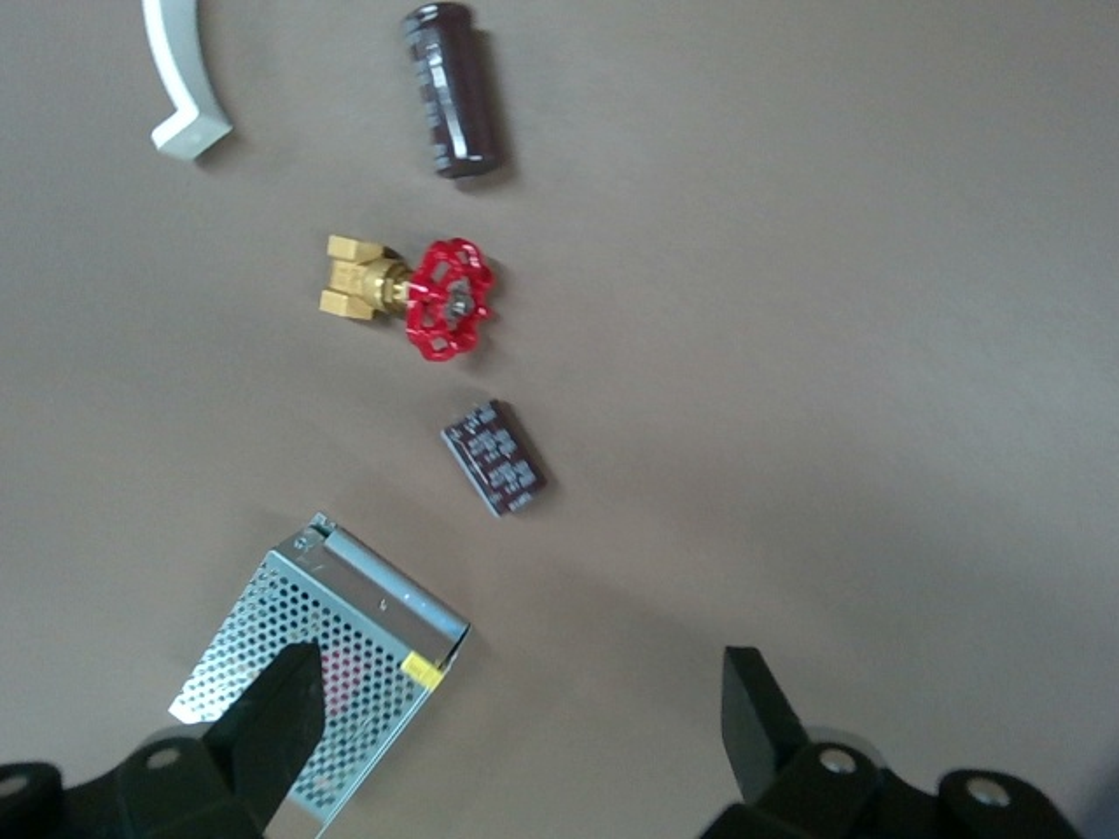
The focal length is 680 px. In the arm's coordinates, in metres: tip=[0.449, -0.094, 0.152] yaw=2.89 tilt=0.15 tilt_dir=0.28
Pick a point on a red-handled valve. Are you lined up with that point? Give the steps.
Red-handled valve: at (448, 287)
Spot straight below the gripper: (586, 503)
Error right in the picture ≈ -0.051 m
Error up in the picture ≈ 0.101 m
Picture right, in the arm's axes = (cos(yaw), sin(yaw)) = (cos(2.89), sin(2.89)) = (-0.969, 0.249)
Picture up, in the arm's axes = (-sin(yaw), cos(yaw)) = (-0.249, -0.969)
Move = error right · picture right + error up · picture up = -0.051 · (-0.969, 0.249) + 0.101 · (-0.249, -0.969) = (0.024, -0.111) m
Target = tip + move = (0.449, -0.094) + (0.024, -0.111) = (0.473, -0.205) m
Distance to move = √(0.024² + (-0.111)²) = 0.114 m
Lined up (within 0.02 m)? 0.114 ≥ 0.02, so no
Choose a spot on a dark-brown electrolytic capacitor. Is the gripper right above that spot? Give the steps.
Dark-brown electrolytic capacitor: at (441, 35)
Spot straight below the gripper: (586, 503)
Error right in the picture ≈ -0.052 m
Error up in the picture ≈ 0.199 m
Picture right, in the arm's axes = (cos(yaw), sin(yaw)) = (cos(2.89), sin(2.89)) = (-0.969, 0.249)
Picture up, in the arm's axes = (-sin(yaw), cos(yaw)) = (-0.249, -0.969)
Move = error right · picture right + error up · picture up = -0.052 · (-0.969, 0.249) + 0.199 · (-0.249, -0.969) = (0.001, -0.206) m
Target = tip + move = (0.449, -0.094) + (0.001, -0.206) = (0.450, -0.300) m
Distance to move = √(0.001² + (-0.206)²) = 0.206 m
Lined up (within 0.02 m)? 0.206 ≥ 0.02, so no
